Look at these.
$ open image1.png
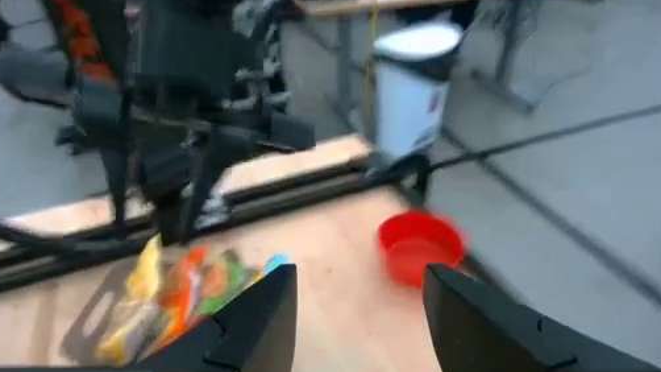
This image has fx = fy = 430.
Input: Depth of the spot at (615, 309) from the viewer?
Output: roughly 1.55 metres
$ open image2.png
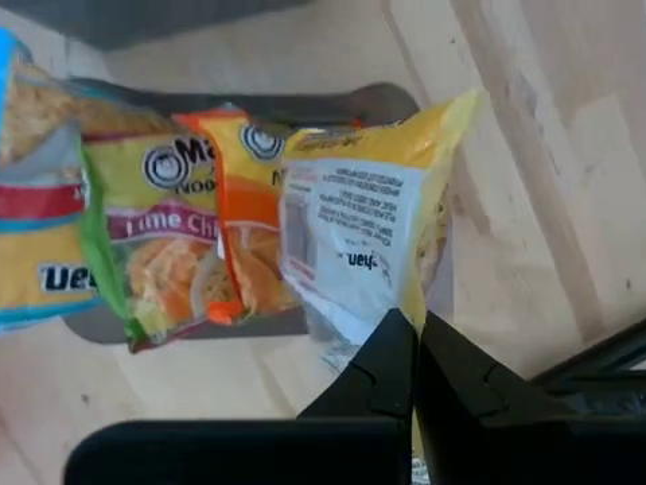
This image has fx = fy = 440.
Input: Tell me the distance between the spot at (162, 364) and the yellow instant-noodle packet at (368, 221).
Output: roughly 0.26 metres
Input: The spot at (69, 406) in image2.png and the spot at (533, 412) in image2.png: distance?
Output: roughly 0.34 metres
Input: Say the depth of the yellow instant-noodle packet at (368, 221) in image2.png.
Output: roughly 0.11 metres
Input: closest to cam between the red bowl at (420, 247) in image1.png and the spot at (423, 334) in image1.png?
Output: the spot at (423, 334) in image1.png
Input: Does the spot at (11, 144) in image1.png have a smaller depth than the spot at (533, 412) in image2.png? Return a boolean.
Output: false
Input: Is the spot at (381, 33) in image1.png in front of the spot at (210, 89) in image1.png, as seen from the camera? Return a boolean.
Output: false
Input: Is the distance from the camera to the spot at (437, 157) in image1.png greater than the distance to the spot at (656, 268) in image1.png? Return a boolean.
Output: true
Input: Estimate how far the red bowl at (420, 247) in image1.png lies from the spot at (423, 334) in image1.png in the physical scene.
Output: roughly 0.14 metres
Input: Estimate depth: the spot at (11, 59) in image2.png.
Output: roughly 0.18 metres
